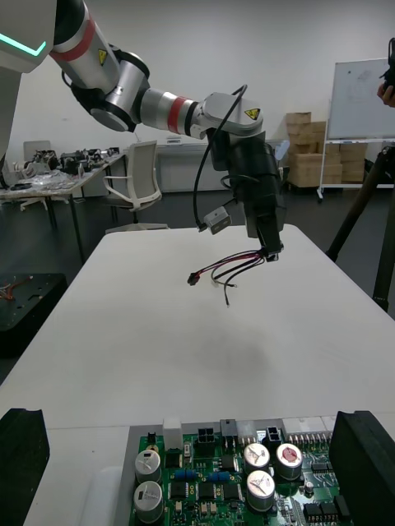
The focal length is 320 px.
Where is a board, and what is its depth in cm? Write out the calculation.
Position in the image: (355, 104)
Endpoints: (358, 61), (361, 137)
Span in pixels = √((361 - 358)² + (137 - 61)²) = 76 px
True span ≈ 82.5 cm
Depth = focal length × true span / span in pixels = 320 × 82.5 / 76 = 347.4 cm
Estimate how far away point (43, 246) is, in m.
3.219
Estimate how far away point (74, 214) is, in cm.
243.6
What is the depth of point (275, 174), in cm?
53.2
